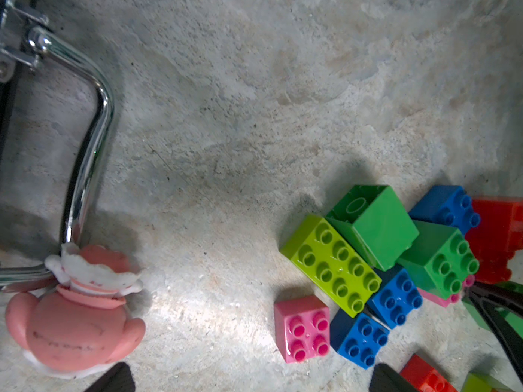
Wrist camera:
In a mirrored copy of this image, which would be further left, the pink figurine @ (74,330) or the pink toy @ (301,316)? the pink toy
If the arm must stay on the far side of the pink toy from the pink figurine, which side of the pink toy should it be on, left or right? right
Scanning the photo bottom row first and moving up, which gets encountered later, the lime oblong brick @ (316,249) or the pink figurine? the lime oblong brick
